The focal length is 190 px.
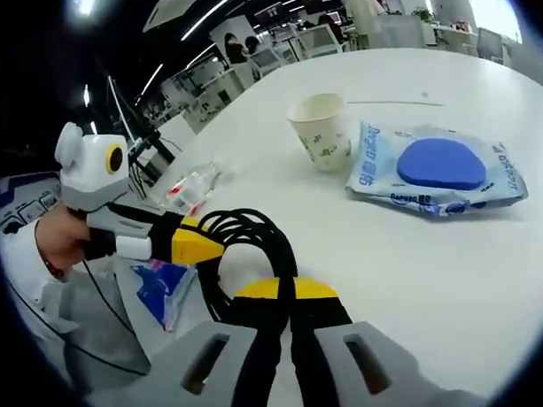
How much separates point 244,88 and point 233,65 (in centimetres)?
71.0

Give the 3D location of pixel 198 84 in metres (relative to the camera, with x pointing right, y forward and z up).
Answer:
(-2.097, 4.203, 3.289)

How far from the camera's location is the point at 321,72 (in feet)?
1.661

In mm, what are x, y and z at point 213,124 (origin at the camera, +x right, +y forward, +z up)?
(-220, 628, 290)

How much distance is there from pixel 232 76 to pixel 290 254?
4.297 m

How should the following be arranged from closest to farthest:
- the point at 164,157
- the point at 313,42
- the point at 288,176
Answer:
the point at 288,176
the point at 164,157
the point at 313,42

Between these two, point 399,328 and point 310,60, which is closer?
point 399,328

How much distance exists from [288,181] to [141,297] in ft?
1.027

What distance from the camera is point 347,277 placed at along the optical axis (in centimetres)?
14.4

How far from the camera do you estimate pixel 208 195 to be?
0.313 m

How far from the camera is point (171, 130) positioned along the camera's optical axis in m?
1.735

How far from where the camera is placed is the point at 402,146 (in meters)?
0.176

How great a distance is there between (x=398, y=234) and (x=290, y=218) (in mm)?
117

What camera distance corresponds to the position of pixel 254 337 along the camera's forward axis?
54 mm

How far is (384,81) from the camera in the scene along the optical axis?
0.308 metres

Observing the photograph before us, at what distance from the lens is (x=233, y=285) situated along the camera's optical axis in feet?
0.627

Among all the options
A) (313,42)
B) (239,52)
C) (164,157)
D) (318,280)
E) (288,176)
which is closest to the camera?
(318,280)

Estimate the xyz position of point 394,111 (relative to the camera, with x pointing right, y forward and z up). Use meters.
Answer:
(0.203, 0.235, 0.151)

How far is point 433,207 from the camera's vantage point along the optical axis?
0.409ft

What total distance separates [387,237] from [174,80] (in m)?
5.759

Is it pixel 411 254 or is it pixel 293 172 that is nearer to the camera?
pixel 411 254

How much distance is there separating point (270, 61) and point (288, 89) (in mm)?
2451

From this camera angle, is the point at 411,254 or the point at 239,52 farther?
the point at 239,52
